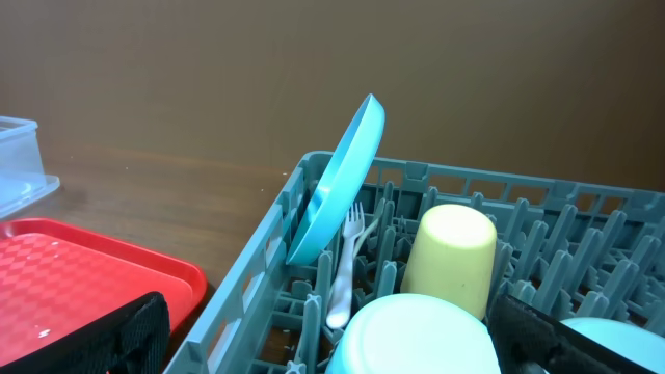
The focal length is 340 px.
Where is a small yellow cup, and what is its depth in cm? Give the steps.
Pixel: (451, 259)
Endpoints: (414, 244), (491, 268)
Apparent span = √((491 − 414)² + (268 − 244)²) = 81 px
Actual span ≈ 5.9 cm
Depth = focal length × actual span / apparent span = 340 × 5.9 / 81 = 24.8 cm
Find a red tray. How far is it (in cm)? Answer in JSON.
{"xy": [75, 273], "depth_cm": 35.5}
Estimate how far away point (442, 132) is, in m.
0.57
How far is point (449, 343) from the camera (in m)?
0.20
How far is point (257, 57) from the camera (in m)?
0.57
